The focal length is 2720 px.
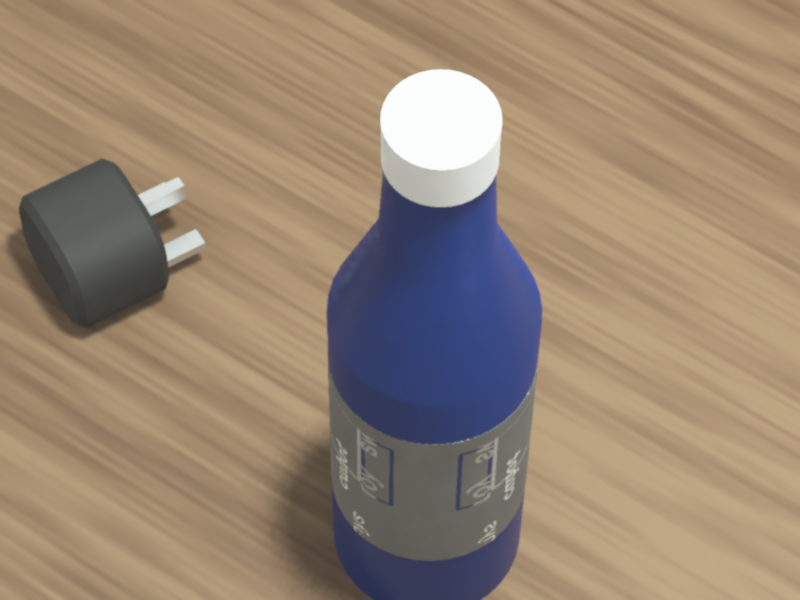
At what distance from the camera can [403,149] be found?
67.2 centimetres

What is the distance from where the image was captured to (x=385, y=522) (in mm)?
810

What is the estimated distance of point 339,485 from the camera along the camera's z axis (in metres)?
0.820

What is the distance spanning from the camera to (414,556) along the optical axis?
82.3 centimetres

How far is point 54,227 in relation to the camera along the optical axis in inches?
34.78

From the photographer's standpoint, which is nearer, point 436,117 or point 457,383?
point 436,117

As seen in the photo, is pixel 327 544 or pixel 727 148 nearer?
pixel 327 544

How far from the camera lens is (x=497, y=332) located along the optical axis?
73.3 centimetres

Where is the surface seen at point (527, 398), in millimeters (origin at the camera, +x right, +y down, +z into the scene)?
(36, 28, 771)

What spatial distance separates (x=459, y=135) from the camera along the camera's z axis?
67.4 centimetres

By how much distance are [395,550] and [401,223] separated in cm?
15.8

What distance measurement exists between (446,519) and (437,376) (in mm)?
81

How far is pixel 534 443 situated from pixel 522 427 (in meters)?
0.109

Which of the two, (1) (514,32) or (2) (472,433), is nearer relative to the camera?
(2) (472,433)

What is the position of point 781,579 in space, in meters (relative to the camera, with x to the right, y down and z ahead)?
(0.121, 0.089, 0.867)

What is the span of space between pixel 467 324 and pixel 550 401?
0.179m

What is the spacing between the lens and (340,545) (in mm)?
857
